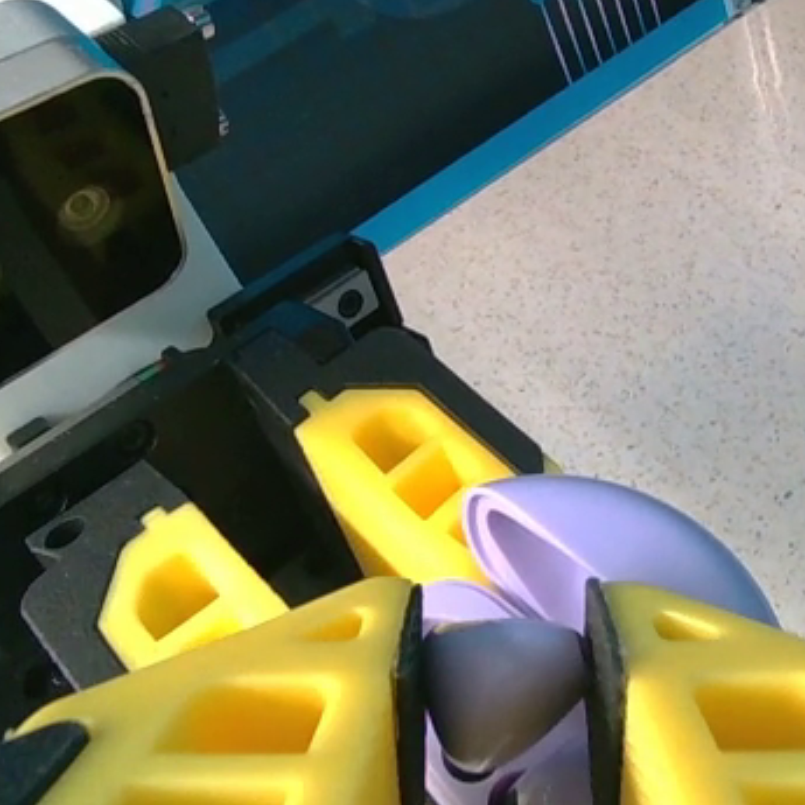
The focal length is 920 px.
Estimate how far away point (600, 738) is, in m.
0.081
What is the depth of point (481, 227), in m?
0.745
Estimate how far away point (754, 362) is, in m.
0.550
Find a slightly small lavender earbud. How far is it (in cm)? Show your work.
Pixel: (502, 680)
Edges: (498, 622), (514, 756)
Size in the image = √((514 − 498)² + (756 − 622)²) = 135 px
True size ≈ 1.2 cm
Distance from the camera = focal length × true size / size in the image = 920 × 1.2 / 135 = 8.2 cm
